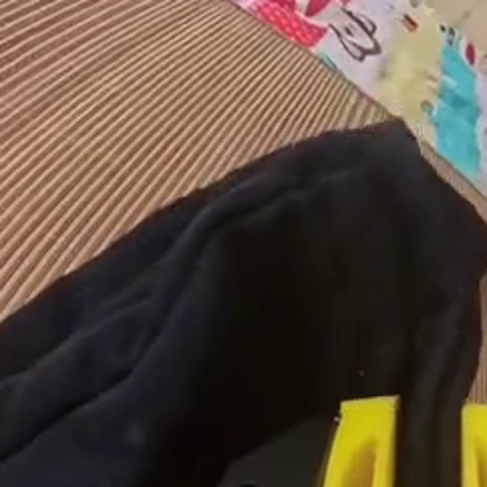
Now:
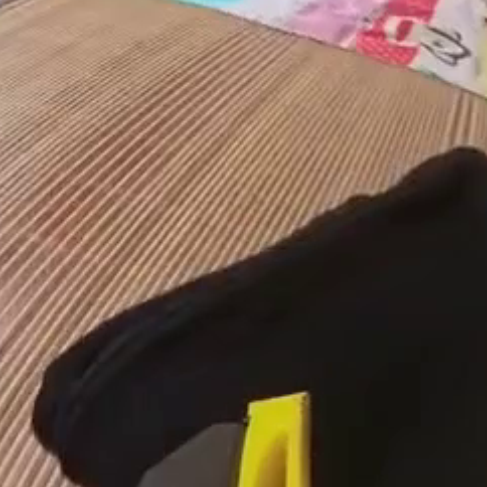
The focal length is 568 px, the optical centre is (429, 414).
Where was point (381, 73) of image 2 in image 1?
[276, 48]
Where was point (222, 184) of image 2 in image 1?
[36, 142]
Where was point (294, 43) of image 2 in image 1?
out of view
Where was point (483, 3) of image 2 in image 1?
out of view
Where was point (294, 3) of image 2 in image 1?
out of view
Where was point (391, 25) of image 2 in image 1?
out of view
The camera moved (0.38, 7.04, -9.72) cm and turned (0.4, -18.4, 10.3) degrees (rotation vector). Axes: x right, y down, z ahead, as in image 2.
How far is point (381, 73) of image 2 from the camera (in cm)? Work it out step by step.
In image 1: (276, 48)
Lens distortion: too large to triangulate
Estimated depth ≈ 76.4 cm
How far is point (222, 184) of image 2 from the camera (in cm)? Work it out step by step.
In image 1: (36, 142)
Lens distortion: too large to triangulate
Estimated depth ≈ 48.9 cm
